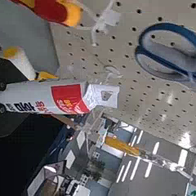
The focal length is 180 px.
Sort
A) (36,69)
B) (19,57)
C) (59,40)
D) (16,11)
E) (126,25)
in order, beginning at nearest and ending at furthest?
(126,25)
(19,57)
(59,40)
(16,11)
(36,69)

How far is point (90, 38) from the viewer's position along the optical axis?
1.022 feet

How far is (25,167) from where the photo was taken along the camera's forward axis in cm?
137.4

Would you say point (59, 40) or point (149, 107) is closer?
point (59, 40)

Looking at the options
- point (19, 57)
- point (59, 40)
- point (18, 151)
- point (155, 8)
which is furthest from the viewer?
point (18, 151)

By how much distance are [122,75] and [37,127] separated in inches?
53.22

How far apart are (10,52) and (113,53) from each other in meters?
0.18

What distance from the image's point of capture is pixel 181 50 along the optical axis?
15.2 centimetres

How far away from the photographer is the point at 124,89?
394 millimetres

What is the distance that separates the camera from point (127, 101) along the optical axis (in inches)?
17.07

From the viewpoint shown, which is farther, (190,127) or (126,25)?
(190,127)

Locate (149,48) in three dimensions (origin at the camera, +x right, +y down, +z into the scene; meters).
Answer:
(0.047, -0.045, 0.159)

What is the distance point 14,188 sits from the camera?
1.31 meters

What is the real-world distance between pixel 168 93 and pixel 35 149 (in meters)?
1.35

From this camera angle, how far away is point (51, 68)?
54.3 centimetres

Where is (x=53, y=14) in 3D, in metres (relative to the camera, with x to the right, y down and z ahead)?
(-0.043, -0.082, 0.175)

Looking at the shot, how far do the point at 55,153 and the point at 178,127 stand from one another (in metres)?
1.45

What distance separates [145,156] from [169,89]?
213mm

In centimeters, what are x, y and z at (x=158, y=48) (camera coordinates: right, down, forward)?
(5.4, -4.4, 15.7)

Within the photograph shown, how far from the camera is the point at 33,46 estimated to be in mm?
488

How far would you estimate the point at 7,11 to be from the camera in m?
0.41

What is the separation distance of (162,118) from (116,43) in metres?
0.23

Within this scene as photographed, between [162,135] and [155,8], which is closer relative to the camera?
[155,8]
